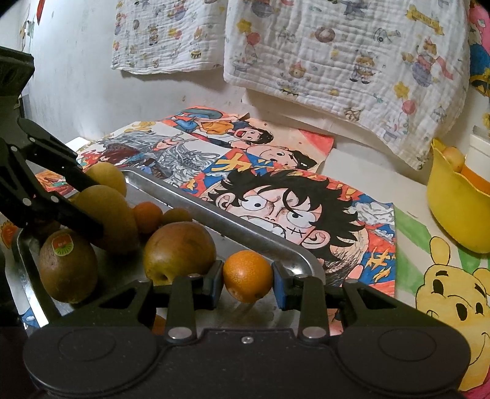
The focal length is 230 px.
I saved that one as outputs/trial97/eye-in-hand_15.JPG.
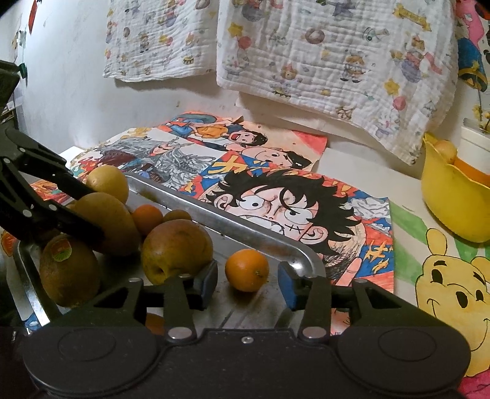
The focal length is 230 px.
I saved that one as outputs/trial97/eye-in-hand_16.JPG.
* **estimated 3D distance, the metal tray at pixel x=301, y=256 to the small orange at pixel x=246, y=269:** 61 mm
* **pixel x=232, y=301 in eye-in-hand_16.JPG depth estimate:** 168 mm
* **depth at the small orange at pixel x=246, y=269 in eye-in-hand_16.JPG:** 161 mm
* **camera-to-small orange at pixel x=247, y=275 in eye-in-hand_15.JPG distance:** 124 mm
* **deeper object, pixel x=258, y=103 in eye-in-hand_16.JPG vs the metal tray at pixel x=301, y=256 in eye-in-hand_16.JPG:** Pixel x=258, y=103 in eye-in-hand_16.JPG
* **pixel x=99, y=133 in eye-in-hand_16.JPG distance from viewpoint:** 841 mm
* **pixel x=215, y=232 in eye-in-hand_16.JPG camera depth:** 230 mm
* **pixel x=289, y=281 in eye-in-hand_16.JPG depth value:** 104 mm
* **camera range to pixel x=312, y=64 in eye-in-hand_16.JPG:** 343 mm
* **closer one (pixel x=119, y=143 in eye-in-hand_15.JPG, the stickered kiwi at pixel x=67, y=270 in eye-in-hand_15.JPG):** The stickered kiwi at pixel x=67, y=270 in eye-in-hand_15.JPG
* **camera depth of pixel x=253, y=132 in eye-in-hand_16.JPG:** 471 mm
